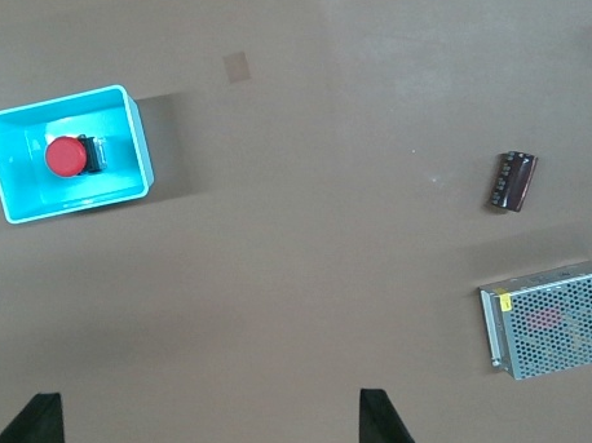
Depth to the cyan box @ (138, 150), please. around 48.1 cm
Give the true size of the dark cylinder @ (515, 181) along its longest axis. around 6.1 cm
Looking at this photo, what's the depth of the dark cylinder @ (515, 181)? around 52.5 cm
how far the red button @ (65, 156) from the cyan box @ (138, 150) around 6.9 cm
